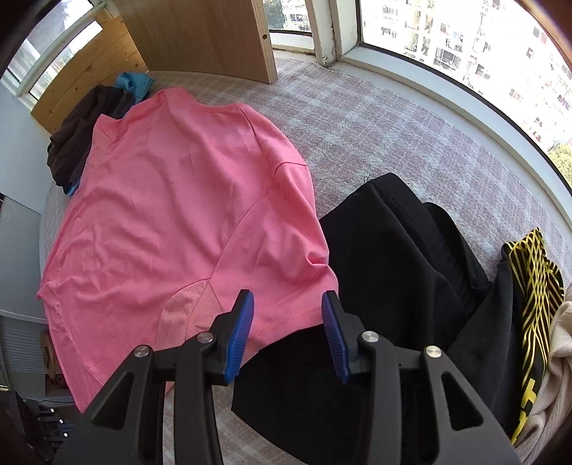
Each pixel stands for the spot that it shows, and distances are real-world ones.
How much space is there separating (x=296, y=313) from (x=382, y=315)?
54 mm

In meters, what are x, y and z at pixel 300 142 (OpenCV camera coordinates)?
(0.015, -0.092, 0.197)

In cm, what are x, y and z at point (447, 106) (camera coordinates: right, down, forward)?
(19.7, -16.1, 17.4)

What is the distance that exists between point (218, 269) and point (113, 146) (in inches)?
12.20

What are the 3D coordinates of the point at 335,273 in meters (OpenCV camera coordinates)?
(0.033, 0.023, 0.142)

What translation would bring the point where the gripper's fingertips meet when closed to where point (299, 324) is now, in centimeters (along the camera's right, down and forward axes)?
(0.8, 1.7, 0.1)

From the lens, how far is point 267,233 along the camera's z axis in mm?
162

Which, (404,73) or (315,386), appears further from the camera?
(404,73)

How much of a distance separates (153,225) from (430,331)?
256mm

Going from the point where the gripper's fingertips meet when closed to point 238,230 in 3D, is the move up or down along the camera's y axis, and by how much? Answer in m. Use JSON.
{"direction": "up", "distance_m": 0.043}

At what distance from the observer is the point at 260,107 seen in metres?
0.225

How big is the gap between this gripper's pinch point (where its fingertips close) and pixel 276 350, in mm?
42

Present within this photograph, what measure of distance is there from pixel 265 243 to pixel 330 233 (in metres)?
0.048

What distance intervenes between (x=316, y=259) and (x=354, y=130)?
0.136 meters

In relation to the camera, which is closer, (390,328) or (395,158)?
(390,328)

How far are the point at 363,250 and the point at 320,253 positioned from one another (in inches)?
1.14

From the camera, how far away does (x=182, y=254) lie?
0.601ft

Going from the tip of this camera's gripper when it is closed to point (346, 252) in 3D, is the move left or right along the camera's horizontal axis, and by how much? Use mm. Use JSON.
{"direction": "right", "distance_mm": 41}

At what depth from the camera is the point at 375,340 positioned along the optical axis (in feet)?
0.234

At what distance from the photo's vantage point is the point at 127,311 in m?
0.184

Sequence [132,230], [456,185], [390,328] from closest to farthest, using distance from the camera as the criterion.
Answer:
[390,328] → [456,185] → [132,230]

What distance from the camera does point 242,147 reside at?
20.2 centimetres

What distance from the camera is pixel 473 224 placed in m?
0.139

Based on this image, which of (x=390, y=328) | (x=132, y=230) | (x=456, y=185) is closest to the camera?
(x=390, y=328)

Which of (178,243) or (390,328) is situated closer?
(390,328)

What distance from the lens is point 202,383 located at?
0.053m

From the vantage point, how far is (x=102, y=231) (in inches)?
9.13
